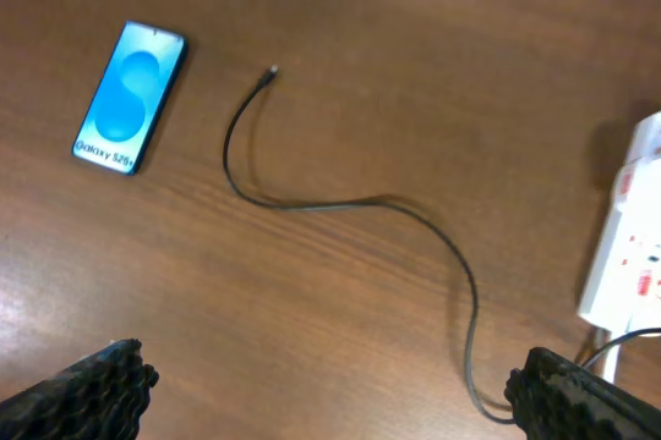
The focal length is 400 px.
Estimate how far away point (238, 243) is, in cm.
39.8
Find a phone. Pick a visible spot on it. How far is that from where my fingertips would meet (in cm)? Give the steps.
Where the fingertips would meet: pixel (334, 364), depth ≈ 9.5 cm
Phone: pixel (141, 71), depth ≈ 42.2 cm
Ahead = object depth − fingertip depth = 42.2 − 9.5 = 32.7 cm
Right of the fingertips ≈ -20.7 cm
Down from the fingertips ≈ -19.3 cm
Distance = √(ahead² + right² + down²) = √(32.7² + (-20.7)² + (-19.3)²) = 43.2 cm
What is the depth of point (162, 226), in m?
0.41
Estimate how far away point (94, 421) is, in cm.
7.8
